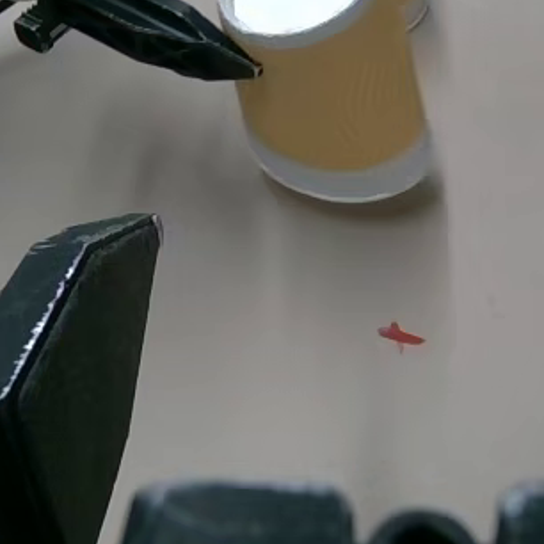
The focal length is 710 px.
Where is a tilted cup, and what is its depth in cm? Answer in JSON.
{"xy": [326, 73], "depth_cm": 23.7}
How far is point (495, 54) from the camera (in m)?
0.348
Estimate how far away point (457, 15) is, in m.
0.369
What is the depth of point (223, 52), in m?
0.236
